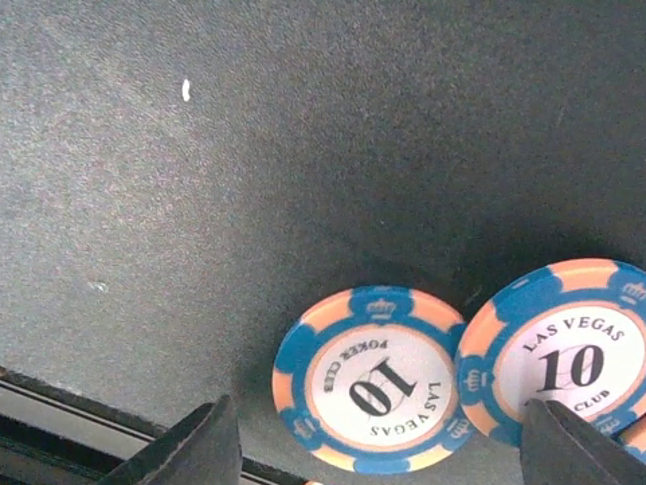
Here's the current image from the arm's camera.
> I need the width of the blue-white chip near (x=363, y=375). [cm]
3.3cm
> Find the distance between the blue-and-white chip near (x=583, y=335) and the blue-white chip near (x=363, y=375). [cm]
3.9cm
